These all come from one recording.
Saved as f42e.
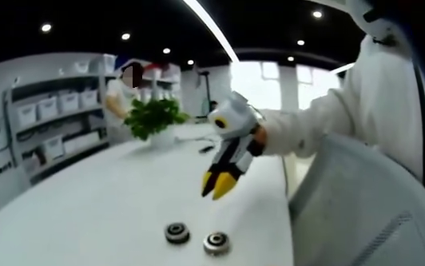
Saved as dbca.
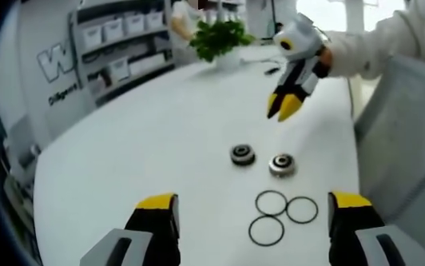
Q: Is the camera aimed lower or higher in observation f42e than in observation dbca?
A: higher
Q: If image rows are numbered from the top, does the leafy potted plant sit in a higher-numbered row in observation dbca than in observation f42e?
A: no
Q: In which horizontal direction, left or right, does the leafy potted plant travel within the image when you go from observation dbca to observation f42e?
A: left
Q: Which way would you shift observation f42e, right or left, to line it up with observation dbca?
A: right
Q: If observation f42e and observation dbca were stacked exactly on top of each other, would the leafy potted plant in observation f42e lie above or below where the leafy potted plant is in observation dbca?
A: below
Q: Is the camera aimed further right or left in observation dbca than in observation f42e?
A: left
